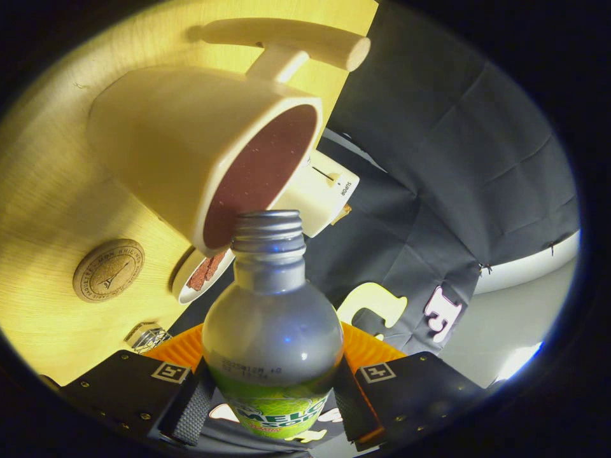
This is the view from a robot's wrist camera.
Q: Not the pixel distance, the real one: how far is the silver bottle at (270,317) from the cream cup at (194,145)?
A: around 7.3 centimeters
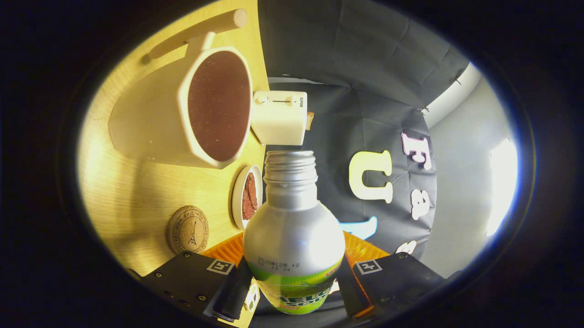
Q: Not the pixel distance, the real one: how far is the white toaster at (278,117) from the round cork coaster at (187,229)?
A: around 31.8 centimeters
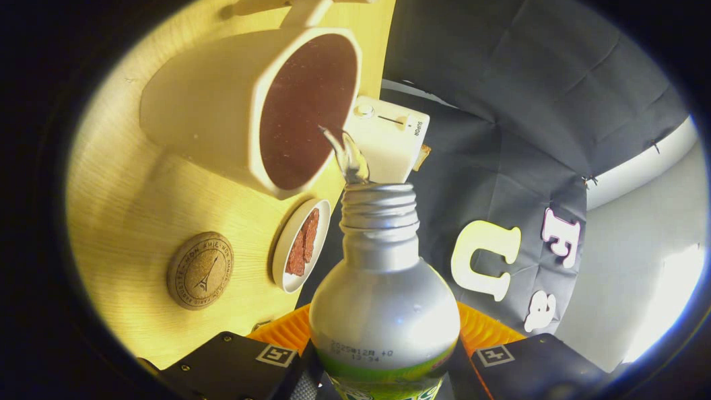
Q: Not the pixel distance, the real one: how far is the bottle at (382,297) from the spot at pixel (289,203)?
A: around 29.3 centimeters
